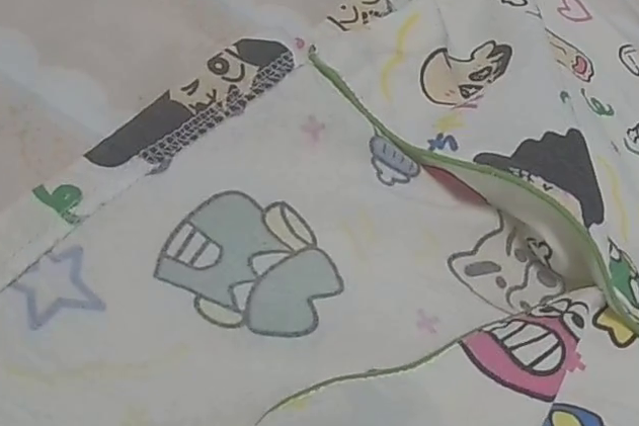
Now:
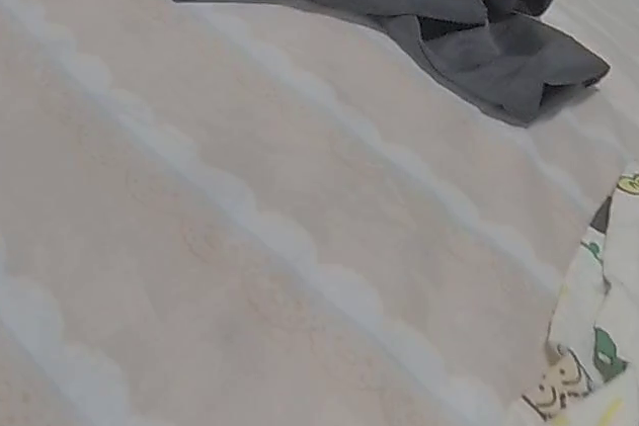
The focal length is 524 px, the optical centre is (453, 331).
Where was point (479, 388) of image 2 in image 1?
[286, 11]
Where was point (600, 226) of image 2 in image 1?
out of view
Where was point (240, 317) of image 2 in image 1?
out of view
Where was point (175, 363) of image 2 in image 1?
out of view
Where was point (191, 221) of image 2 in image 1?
out of view
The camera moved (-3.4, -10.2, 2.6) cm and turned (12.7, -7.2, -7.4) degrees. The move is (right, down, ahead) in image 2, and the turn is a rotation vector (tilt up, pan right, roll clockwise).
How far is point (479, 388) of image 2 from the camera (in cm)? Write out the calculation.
In image 1: (286, 11)
Lens distortion: too large to triangulate
Estimated depth ≈ 17.4 cm
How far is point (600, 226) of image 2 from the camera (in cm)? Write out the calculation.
In image 1: out of view, so can't triangulate
Estimated depth ≈ 25.5 cm
